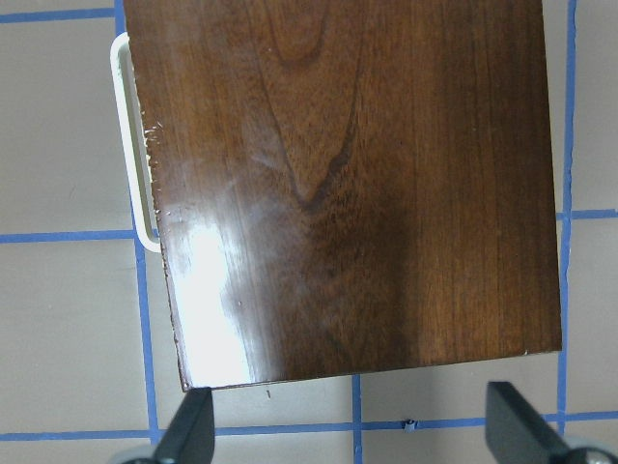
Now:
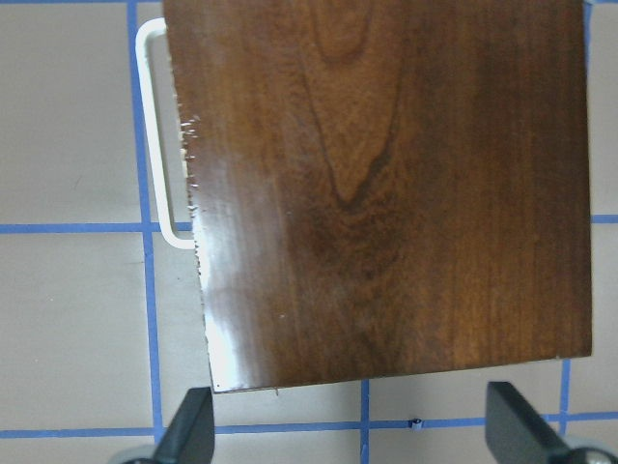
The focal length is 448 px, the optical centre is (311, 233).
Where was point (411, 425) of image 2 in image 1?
[404, 426]
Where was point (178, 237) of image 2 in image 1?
[152, 241]
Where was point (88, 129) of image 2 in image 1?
[80, 139]
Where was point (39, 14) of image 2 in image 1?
[31, 32]
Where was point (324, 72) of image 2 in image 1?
[281, 75]
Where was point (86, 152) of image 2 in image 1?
[79, 162]
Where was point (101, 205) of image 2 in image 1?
[94, 213]
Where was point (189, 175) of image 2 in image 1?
[154, 180]
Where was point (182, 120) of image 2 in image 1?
[145, 127]
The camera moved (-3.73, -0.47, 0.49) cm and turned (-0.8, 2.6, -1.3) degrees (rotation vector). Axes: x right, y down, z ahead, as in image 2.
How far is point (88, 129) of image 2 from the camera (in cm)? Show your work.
Match in image 1: (80, 139)
Lens distortion: small
Without the rotation = (80, 139) rotated by (0.8, -2.6, 1.3) degrees = (55, 124)
Parallax in x = 55 - 88 = -33 px
Pixels from centre = 55 - 311 = -256 px
Depth = (focal length * move right - pixels from centre * move ahead) / parallax = (448 * (-3.73) - (-256) * 0.49) / (-33) = (-1671.04 - (-125.44)) / (-33) = -1545.6 / (-33) = 46.8 cm
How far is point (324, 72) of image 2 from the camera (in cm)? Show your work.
Match in image 1: (281, 75)
Lens distortion: small
Without the rotation = (281, 75) rotated by (0.8, -2.6, 1.3) degrees = (264, 66)
Parallax in x = 264 - 324 = -60 px
Pixels from centre = 264 - 311 = -47 px
Depth = (focal length * move right - pixels from centre * move ahead) / parallax = (448 * (-3.73) - (-47) * 0.49) / (-60) = (-1671.04 - (-23.03)) / (-60) = -1648.01 / (-60) = 27.5 cm
